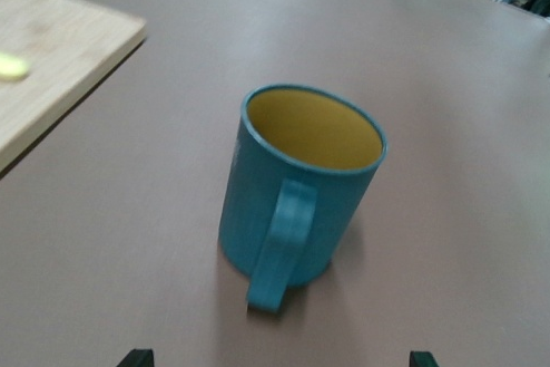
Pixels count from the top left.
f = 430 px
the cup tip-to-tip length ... 116 millimetres
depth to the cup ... 210 millimetres
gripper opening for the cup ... 71 millimetres
